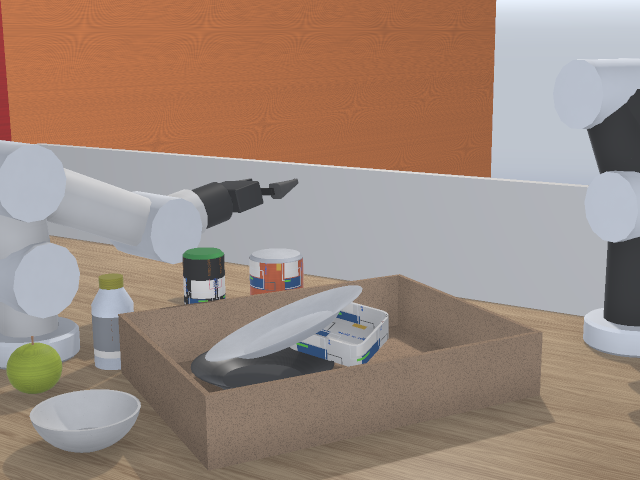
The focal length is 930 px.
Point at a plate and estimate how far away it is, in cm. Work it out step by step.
Position in the image: (284, 325)
Edge pixels: (209, 360), (359, 294)
Size in pixels = sqrt((359 - 209)^2 + (360 - 294)^2) = 164 px
Physical size: about 18.1 cm
Depth = focal length * physical size / size in pixels = 930 * 18.1 / 164 = 102.6 cm
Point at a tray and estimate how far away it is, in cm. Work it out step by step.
Position in the image: (349, 336)
Edge pixels: (323, 358), (386, 312)
Size in pixels = sqrt((386 - 323)^2 + (358 - 312)^2) = 78 px
Physical size: about 9.9 cm
Depth = focal length * physical size / size in pixels = 930 * 9.9 / 78 = 118.0 cm
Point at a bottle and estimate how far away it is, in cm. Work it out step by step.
Position in the image: (108, 320)
Edge pixels: (112, 273), (112, 369)
Size in pixels = 369 - 273 = 96 px
Physical size: about 11.9 cm
Depth = focal length * physical size / size in pixels = 930 * 11.9 / 96 = 115.3 cm
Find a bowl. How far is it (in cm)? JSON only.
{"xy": [85, 416], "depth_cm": 97.6}
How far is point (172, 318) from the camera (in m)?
1.150
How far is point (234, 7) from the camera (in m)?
4.588
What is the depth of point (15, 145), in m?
1.110
